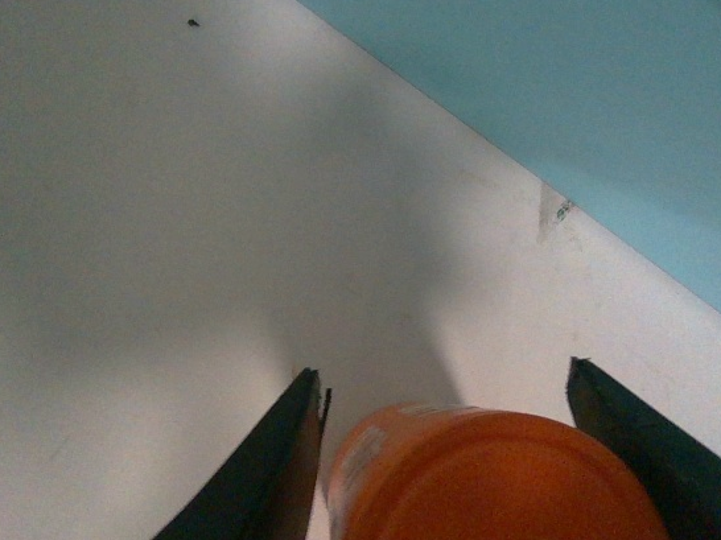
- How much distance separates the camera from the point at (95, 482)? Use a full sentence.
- Seen from the camera, the point at (95, 482) lies at a depth of 5.4 in.
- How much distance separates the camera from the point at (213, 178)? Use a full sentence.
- Seen from the camera, the point at (213, 178) lies at a depth of 6.3 in.
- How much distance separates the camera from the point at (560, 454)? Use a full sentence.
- Seen from the camera, the point at (560, 454) lies at a depth of 2.9 in.
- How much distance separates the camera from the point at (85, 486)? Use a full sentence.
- Seen from the camera, the point at (85, 486) lies at a depth of 5.4 in.
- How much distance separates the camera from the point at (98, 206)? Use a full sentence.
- Seen from the camera, the point at (98, 206) lies at a depth of 6.1 in.
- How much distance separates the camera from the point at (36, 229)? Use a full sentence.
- Seen from the camera, the point at (36, 229) lies at a depth of 6.0 in.
